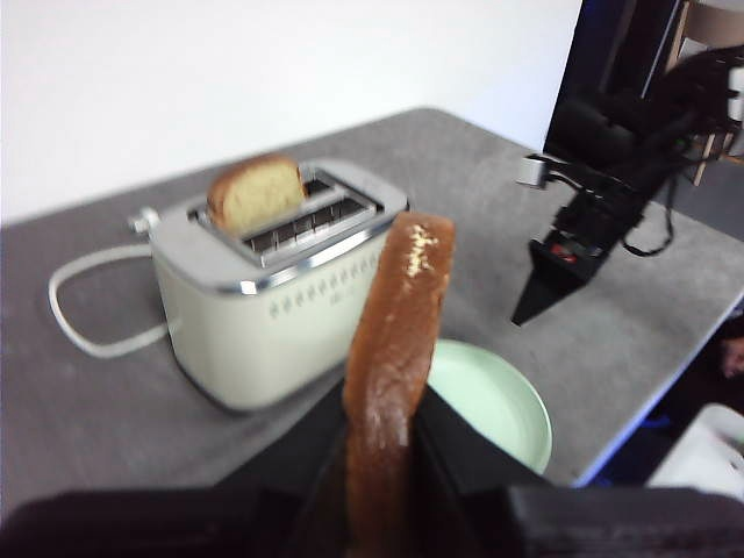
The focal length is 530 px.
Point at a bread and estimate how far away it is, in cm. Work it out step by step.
Pixel: (394, 372)
Edge pixels: (345, 379), (423, 391)
Size in the image = √((423 - 345)² + (391 - 379)²) = 79 px
Actual size ≈ 1.6 cm
Distance = focal length × actual size / size in the image = 530 × 1.6 / 79 = 10.7 cm
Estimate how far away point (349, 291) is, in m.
0.517
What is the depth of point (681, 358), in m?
0.664
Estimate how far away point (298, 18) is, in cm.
90.9
